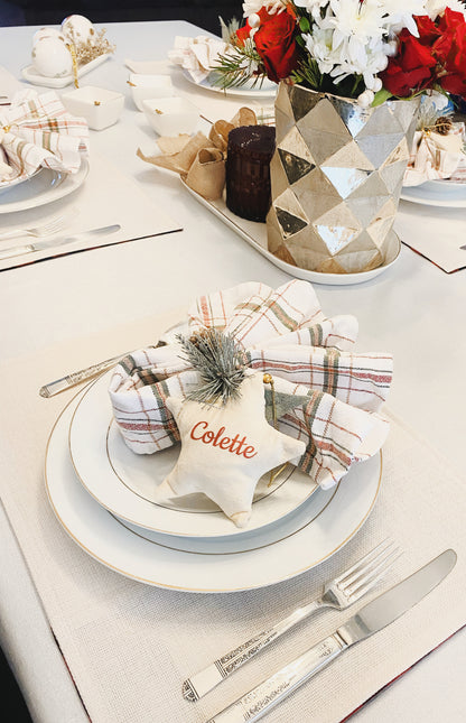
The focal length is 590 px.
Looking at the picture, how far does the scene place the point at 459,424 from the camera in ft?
1.85

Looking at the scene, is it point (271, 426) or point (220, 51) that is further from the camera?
point (220, 51)

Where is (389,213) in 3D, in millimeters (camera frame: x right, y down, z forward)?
(188, -178, 705)

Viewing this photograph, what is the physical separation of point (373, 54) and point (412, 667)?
517mm

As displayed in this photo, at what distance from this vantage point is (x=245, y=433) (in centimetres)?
40

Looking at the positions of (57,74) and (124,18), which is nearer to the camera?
(57,74)

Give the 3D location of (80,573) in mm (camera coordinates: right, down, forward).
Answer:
(-110, 152, 420)

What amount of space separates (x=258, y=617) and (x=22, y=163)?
2.31 ft

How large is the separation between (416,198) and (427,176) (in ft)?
0.12

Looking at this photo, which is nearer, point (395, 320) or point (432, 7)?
point (432, 7)

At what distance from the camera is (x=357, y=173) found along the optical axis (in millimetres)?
648

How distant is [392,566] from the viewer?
43 centimetres

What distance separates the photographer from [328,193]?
666mm

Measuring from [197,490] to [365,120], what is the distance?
1.41 ft

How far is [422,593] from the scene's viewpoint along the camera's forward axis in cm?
41

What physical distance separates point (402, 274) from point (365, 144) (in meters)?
0.21

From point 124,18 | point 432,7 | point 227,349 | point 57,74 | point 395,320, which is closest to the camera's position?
point 227,349

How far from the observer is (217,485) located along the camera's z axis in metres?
0.40

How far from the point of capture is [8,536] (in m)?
0.45

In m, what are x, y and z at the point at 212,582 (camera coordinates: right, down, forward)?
(-0.01, 0.15, 0.39)

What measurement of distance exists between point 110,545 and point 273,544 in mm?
115

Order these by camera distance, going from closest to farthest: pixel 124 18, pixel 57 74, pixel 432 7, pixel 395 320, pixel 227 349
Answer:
pixel 227 349 < pixel 432 7 < pixel 395 320 < pixel 57 74 < pixel 124 18

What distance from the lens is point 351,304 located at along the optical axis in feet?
2.36
